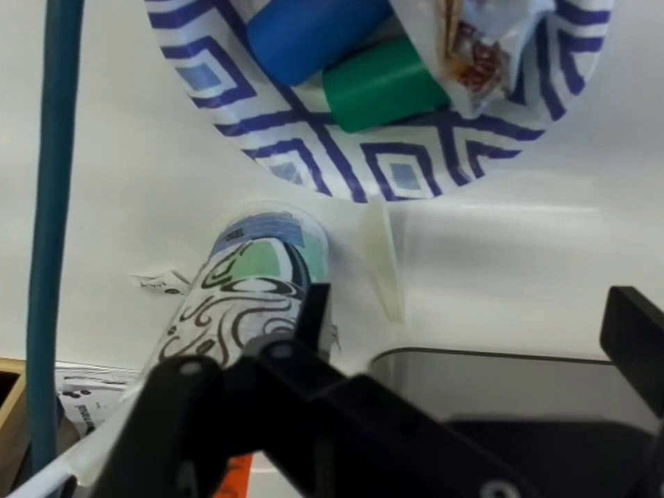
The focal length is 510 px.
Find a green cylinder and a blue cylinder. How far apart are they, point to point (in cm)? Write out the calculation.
Green cylinder: at (384, 86), depth ~ 19.2 cm
Blue cylinder: at (311, 34), depth ~ 17.7 cm
Offset across the image ~ 2.9 cm
Depth offset = 19.2 - 17.7 = 1.5 cm
Straight-line distance = sqrt(offset across the image**2 + depth offset**2) = sqrt(2.9**2 + 1.5**2) = 3.3 cm
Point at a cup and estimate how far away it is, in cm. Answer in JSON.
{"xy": [249, 277], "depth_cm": 22.6}
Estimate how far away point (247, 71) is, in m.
0.197
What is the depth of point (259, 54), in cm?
18.1
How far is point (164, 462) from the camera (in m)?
0.082
